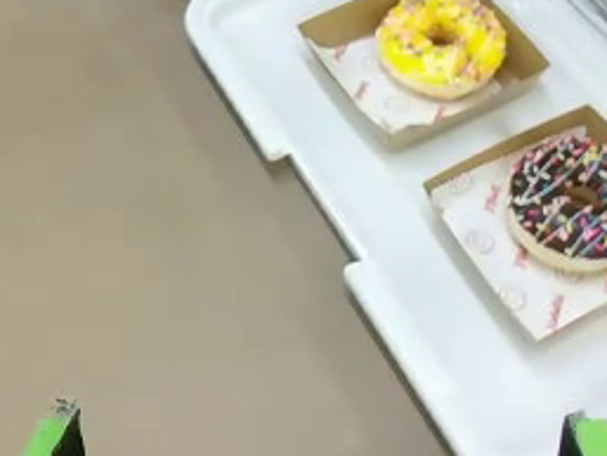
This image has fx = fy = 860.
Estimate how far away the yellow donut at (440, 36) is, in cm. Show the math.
Real span: about 9.3 cm
Edge pixels: (385, 15), (495, 70)
Span in pixels = sqrt((495 - 385)^2 + (70 - 15)^2) = 123 px
Depth = focal length * real span / span in pixels = 860 * 9.3 / 123 = 65.0 cm
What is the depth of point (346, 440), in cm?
48.7
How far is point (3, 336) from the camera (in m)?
0.540
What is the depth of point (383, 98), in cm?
61.2
